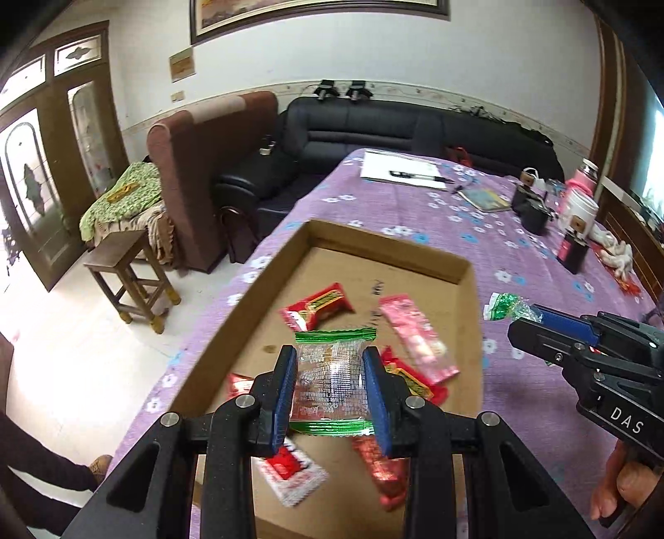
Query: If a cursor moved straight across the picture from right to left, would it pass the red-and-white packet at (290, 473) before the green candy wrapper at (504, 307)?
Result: No
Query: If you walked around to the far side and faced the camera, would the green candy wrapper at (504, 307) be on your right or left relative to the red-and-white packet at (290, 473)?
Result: Left
